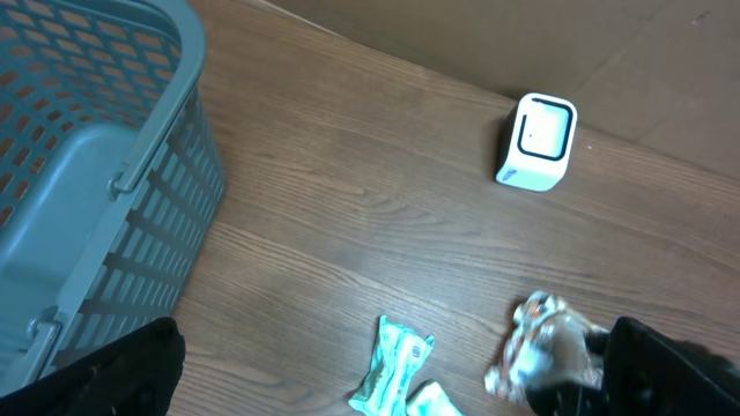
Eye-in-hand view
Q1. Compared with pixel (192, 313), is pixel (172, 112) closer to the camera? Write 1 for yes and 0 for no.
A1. 1

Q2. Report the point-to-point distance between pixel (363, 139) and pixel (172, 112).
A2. roughly 34.7 cm

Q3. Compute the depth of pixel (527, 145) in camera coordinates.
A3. Maybe 54.3 cm.

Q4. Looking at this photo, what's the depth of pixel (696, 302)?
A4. Looks like 56.6 cm.

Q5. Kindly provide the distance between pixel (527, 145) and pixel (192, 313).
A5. roughly 51.9 cm

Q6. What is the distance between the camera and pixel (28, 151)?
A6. Around 49.1 cm.

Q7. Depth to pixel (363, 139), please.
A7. About 59.7 cm from the camera.

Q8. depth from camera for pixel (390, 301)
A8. Roughly 52.2 cm.

